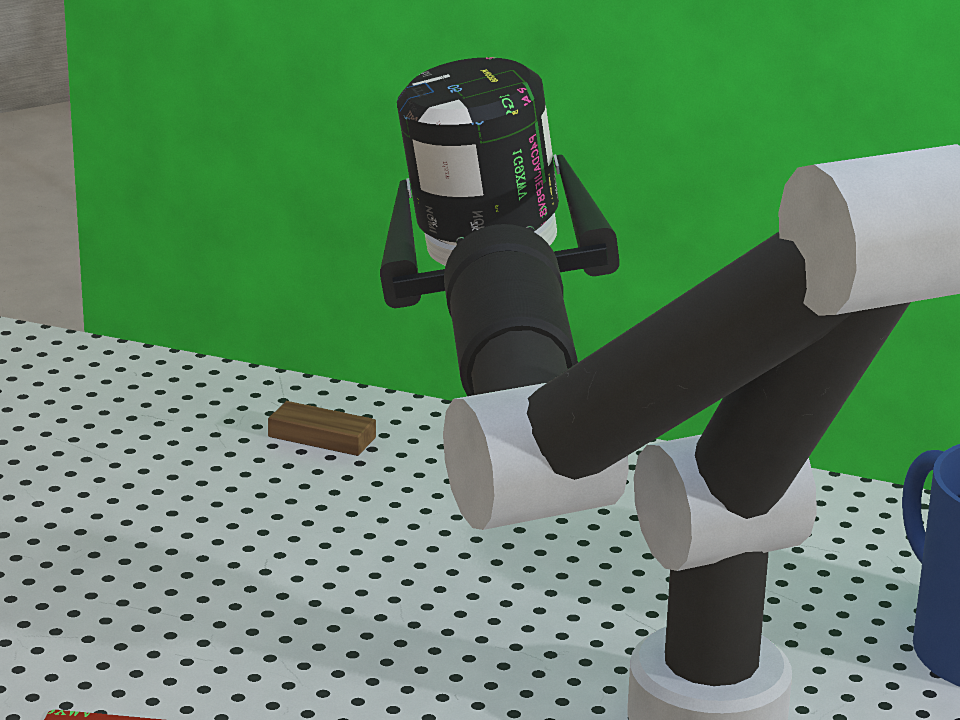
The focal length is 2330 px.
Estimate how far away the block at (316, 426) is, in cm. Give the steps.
Real size ≈ 6.1 cm
Opposite edges: (269, 417), (373, 439)
Apparent size = √((373 − 269)² + (439 − 417)²) = 106 px
Depth = focal length × real size / apparent size = 2330 × 6.1 / 106 = 134.1 cm
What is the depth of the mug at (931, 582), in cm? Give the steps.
Real size ≈ 11.0 cm
Opposite edges: (931, 450), (931, 669)
Apparent size = 669 − 450 = 219 px
Depth = focal length × real size / apparent size = 2330 × 11.0 / 219 = 117.0 cm
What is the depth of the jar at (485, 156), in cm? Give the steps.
Real size ≈ 7.7 cm
Opposite edges: (408, 170), (550, 145)
Apparent size = √((550 − 408)² + (170 − 145)²) = 144 px
Depth = focal length × real size / apparent size = 2330 × 7.7 / 144 = 124.6 cm
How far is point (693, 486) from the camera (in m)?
1.014
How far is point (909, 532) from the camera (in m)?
1.197
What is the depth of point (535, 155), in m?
1.241
